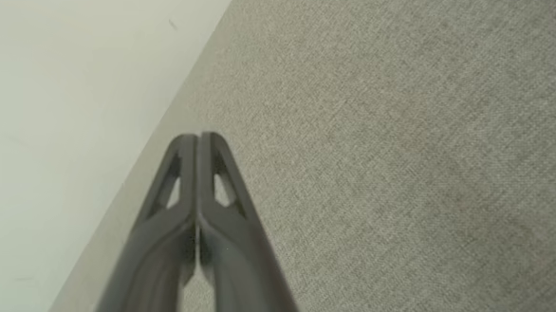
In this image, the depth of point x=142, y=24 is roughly 59.2 centimetres.
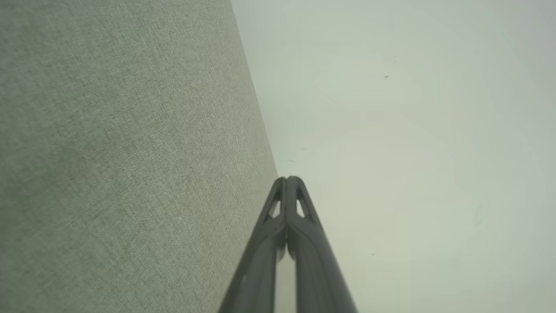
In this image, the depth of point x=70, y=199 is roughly 12.9 centimetres.
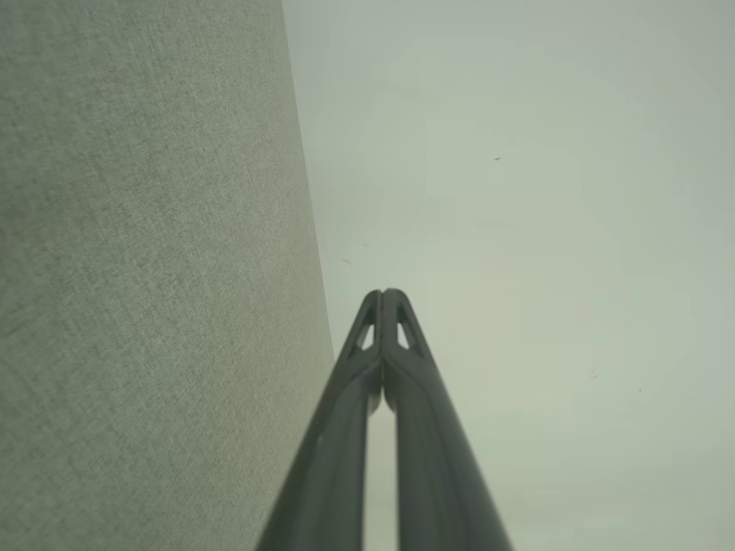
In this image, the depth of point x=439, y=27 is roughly 49.4 centimetres.
